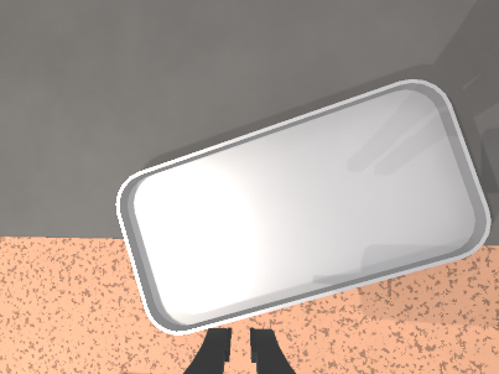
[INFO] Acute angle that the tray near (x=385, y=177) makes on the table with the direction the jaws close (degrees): 18°
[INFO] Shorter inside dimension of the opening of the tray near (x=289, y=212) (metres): 0.093 m
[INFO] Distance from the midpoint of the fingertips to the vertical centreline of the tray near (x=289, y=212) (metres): 0.046 m
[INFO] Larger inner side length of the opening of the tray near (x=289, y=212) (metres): 0.187 m
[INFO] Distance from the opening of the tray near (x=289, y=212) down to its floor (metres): 0.010 m
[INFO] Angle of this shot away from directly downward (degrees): 7°
